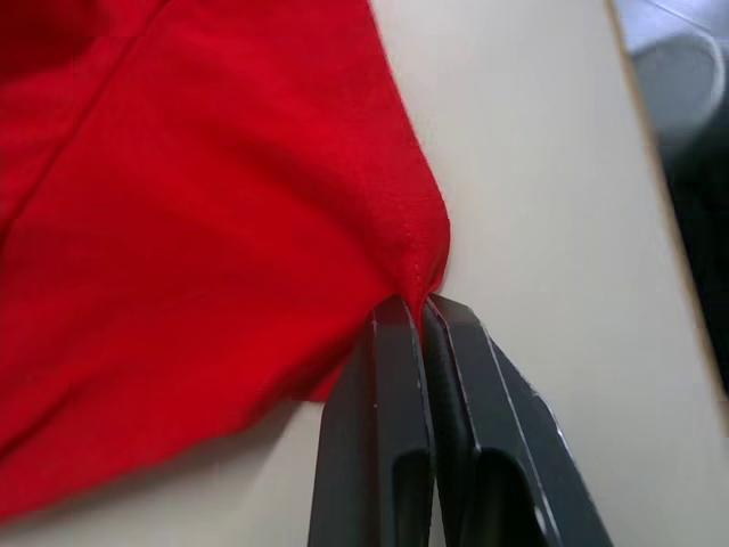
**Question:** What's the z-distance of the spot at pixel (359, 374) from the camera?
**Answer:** Roughly 6.6 centimetres.

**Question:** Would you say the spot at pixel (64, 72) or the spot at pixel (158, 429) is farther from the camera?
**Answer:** The spot at pixel (64, 72).

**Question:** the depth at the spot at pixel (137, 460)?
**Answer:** Roughly 9.4 centimetres.

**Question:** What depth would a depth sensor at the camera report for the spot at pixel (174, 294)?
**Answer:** Roughly 10.9 centimetres.

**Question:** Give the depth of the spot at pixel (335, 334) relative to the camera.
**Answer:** Roughly 9.6 centimetres.

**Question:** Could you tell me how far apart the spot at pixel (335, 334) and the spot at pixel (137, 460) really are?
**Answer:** Roughly 5.0 centimetres.

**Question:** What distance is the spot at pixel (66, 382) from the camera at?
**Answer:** Roughly 10.3 centimetres.

